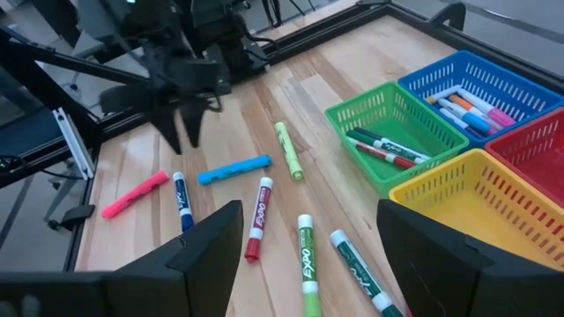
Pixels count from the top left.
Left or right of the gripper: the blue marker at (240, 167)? left
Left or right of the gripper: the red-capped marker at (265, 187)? left
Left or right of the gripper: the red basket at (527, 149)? right
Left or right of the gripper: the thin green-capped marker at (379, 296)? right
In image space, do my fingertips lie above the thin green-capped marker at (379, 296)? yes
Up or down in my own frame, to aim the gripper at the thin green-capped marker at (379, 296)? down
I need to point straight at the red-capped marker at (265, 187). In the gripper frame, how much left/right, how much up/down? 3.6 cm left; 12.2 cm down
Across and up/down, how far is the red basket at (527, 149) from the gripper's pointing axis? 26.6 cm right; 4.5 cm down
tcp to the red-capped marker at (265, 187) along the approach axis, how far about 26.8 cm
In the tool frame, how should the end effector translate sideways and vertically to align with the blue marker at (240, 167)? 7.8 cm left; 11.1 cm down
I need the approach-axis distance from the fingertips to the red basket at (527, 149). about 21.0 cm
